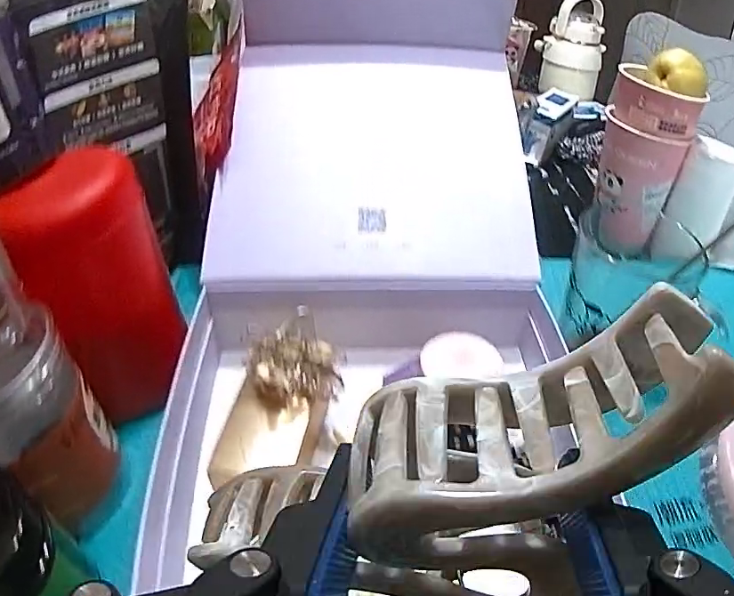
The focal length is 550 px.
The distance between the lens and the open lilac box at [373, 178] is 14.6 inches.
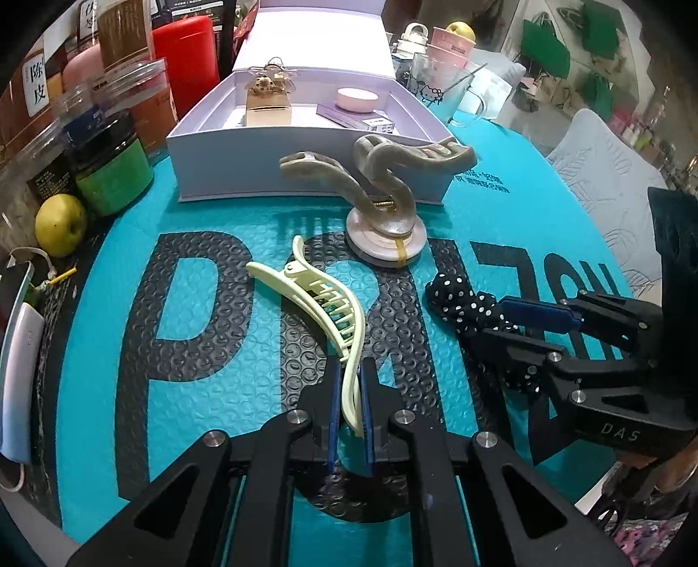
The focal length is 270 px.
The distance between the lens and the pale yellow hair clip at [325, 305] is 5.5 inches.
